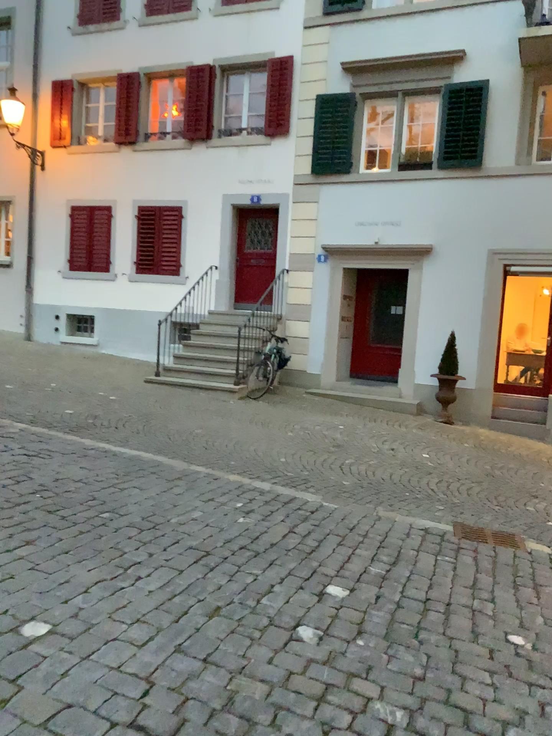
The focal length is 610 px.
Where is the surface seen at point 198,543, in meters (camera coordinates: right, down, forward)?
(-0.48, 1.14, 3.79)

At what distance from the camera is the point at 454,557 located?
4219 mm

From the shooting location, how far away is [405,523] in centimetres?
490

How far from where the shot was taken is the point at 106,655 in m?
2.38

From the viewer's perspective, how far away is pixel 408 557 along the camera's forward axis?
4.09 meters

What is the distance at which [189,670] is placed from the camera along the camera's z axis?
236cm

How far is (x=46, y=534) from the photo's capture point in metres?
3.53

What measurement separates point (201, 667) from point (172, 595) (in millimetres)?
642

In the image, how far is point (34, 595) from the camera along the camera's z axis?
2793 millimetres

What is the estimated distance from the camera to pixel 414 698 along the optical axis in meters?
2.40

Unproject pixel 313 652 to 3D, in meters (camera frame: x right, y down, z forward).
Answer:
(0.17, 1.26, 2.63)

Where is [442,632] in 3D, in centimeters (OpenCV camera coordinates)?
(83, 135, 301)

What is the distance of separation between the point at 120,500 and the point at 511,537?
3.01 metres

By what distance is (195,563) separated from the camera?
3457 mm
